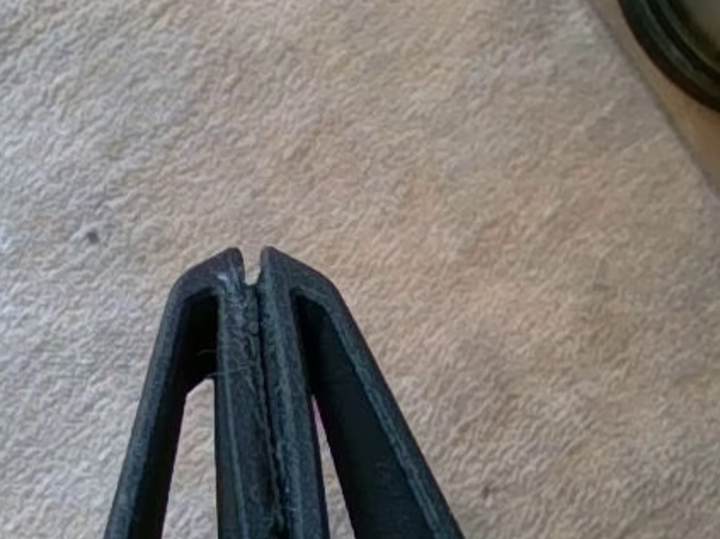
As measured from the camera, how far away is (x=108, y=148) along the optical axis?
657mm

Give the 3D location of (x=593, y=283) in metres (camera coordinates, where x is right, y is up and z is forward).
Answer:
(0.135, -0.010, 0.708)

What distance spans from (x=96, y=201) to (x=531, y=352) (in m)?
0.276

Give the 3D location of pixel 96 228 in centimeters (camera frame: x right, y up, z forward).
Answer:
(-15.8, 2.4, 64.9)

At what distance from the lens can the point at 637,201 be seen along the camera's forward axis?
28.39 inches

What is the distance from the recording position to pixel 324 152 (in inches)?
26.96

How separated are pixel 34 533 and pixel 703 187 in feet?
1.494

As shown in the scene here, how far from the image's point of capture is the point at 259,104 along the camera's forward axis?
2.233 feet

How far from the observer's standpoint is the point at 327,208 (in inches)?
26.79

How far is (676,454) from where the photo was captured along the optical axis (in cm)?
70.4

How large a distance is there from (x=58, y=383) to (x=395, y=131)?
0.254 meters

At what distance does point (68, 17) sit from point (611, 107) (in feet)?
1.101

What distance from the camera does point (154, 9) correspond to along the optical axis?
67.5 cm

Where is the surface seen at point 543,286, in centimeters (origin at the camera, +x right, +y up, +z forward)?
(10.6, -1.2, 70.2)

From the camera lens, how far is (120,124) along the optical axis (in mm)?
661

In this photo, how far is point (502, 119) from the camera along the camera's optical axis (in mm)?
711
